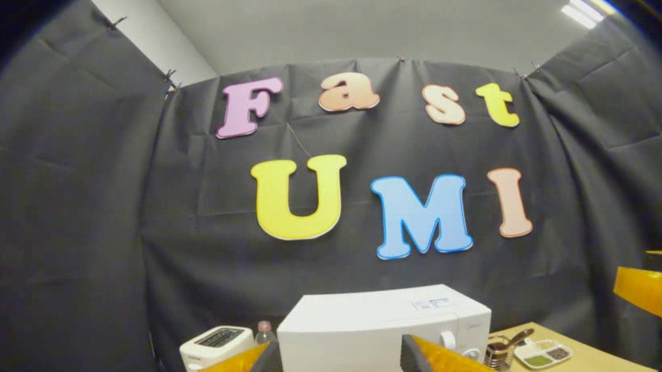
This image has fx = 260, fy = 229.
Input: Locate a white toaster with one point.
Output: <215, 347>
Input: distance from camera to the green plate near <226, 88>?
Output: green plate not found
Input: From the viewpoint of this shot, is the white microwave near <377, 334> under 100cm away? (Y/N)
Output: Y
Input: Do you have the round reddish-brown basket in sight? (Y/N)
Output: N
